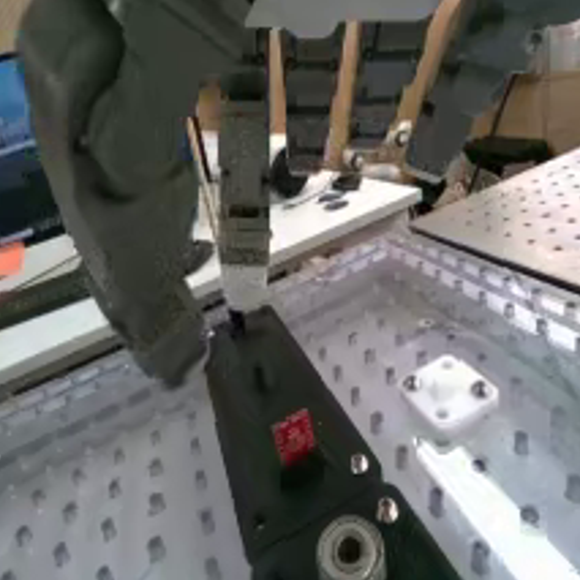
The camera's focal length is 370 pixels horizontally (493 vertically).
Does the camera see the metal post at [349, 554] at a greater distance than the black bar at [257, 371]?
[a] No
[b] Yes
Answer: a
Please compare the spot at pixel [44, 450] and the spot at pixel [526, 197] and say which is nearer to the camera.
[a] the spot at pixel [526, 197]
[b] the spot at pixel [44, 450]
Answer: b
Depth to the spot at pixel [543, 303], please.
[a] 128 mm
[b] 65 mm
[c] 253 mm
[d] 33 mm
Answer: c
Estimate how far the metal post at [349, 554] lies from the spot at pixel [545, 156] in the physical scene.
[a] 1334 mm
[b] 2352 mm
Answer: b
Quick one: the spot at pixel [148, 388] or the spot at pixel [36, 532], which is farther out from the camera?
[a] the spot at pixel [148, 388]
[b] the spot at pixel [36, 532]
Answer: a
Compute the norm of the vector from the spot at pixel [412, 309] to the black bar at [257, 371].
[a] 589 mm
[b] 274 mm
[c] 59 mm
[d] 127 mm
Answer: d
